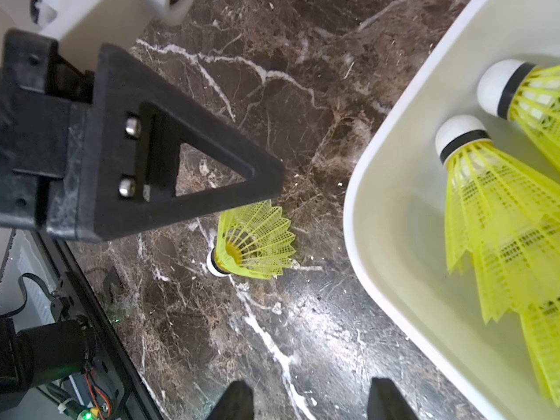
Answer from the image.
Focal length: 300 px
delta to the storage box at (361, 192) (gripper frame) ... 24 millimetres right, 35 millimetres up, 77 millimetres forward
